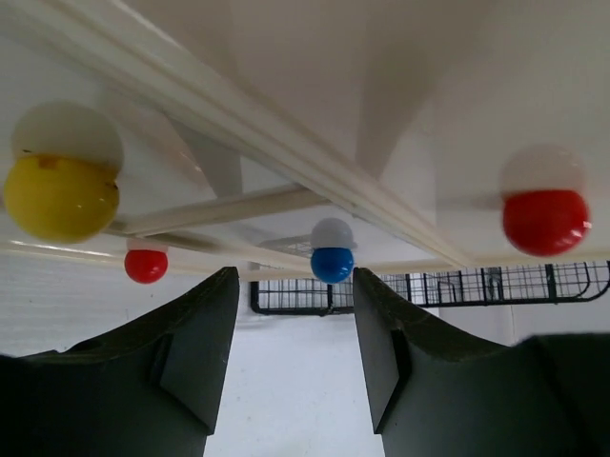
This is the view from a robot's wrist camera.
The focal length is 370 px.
Seen from the camera, is the motion right or left when the hand shifts sideways from where the yellow knob at [61, 195] is to where the blue knob at [332, 263] is?
A. right
B. left
Answer: A.
Which fits the blank to make this true, farther from or closer to: 'the yellow knob at [61, 195] is ___ the camera than the blue knob at [332, 263]'?
A. farther from
B. closer to
Answer: B.
If the camera moved only as far as the yellow knob at [61, 195] is away, would it still fall short of the blue knob at [332, 263]?
A. no
B. yes
Answer: B.
Counting pixel columns from the left edge, does the blue knob at [332, 263] sit in a lower-numbered column than the yellow knob at [61, 195]?
A. yes
B. no
Answer: B.
